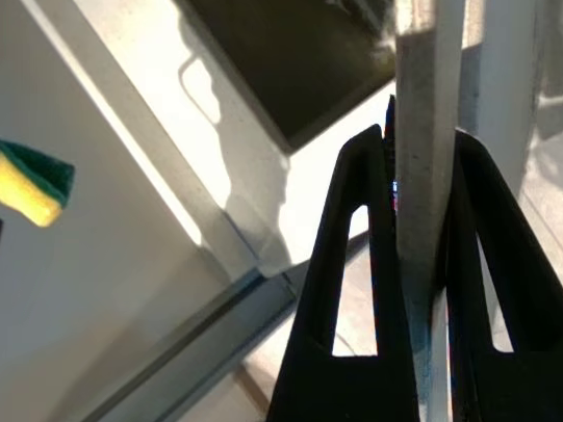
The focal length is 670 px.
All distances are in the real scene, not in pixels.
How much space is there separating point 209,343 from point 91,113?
343 millimetres

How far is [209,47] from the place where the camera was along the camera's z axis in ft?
2.524

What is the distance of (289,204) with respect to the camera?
0.766m

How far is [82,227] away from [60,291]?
0.084m

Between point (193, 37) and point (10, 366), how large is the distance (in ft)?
1.376

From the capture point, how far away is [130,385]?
813mm

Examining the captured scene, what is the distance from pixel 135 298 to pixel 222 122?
0.804 ft

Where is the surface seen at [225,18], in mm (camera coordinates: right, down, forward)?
(-65, -228, 786)

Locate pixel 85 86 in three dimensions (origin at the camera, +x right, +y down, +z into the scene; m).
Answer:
(-0.262, -0.169, 0.923)

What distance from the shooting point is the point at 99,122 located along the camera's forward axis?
913 mm

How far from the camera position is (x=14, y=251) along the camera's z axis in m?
0.814

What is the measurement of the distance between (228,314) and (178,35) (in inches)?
14.09

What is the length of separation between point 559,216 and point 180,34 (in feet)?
4.092

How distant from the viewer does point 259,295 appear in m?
0.910

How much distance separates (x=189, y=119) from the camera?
2.798ft

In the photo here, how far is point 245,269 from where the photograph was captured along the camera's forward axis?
889 mm

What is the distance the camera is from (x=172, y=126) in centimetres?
89.2

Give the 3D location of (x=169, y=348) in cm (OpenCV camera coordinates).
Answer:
(-13.5, 16.7, 84.5)
